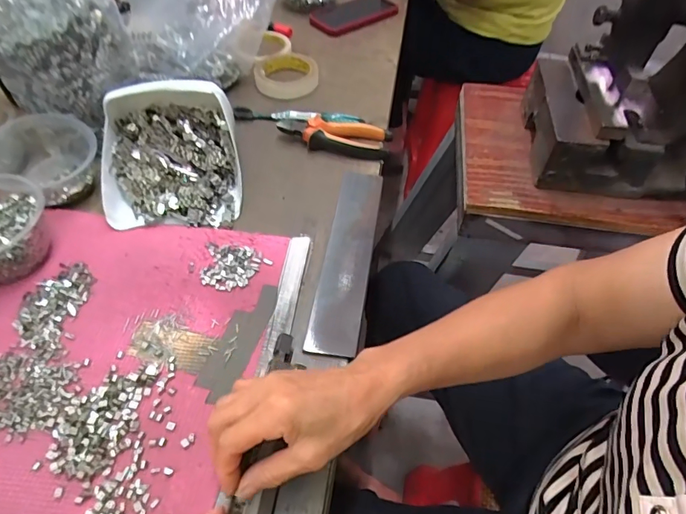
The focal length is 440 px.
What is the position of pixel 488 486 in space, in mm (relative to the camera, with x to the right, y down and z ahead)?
(186, 293, 558)

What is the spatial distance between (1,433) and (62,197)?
26.3cm

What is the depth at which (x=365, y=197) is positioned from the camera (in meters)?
0.529

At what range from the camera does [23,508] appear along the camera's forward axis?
31.9 centimetres

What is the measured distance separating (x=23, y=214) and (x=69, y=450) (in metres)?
0.236

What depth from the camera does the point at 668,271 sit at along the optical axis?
30.4 cm

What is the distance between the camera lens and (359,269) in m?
0.457

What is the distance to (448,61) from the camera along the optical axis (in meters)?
1.216

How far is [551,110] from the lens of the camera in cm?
58.3

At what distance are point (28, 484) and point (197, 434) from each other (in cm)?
12.4

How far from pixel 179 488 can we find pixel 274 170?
1.206ft

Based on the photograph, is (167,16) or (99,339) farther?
(167,16)

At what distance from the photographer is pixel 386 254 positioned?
3.890ft

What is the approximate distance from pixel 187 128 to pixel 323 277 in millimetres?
251

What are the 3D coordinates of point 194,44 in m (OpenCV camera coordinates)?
(-0.211, -0.303, 0.622)

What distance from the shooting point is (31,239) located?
424mm

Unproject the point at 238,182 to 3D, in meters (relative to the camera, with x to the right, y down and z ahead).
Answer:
(-0.126, -0.089, 0.524)

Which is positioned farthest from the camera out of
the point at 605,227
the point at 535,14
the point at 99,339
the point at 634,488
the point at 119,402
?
the point at 535,14

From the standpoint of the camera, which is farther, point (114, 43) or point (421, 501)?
point (421, 501)

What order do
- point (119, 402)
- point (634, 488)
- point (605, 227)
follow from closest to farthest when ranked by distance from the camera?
point (634, 488)
point (119, 402)
point (605, 227)

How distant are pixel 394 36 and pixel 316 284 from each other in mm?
559

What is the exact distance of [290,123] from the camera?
0.590 metres

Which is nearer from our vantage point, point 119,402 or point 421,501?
point 119,402
